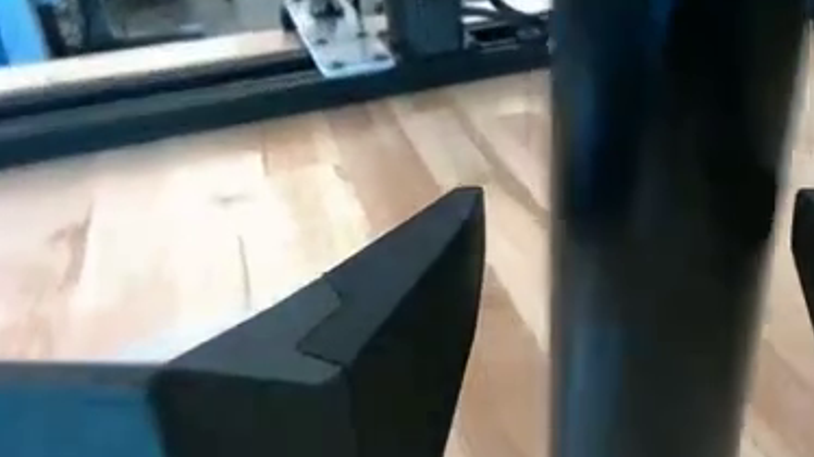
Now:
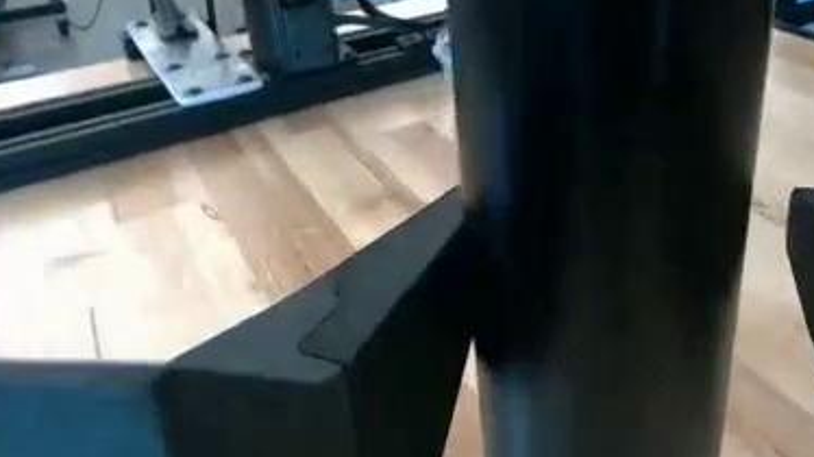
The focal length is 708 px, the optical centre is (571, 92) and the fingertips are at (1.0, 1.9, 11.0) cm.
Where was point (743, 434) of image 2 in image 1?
[782, 432]
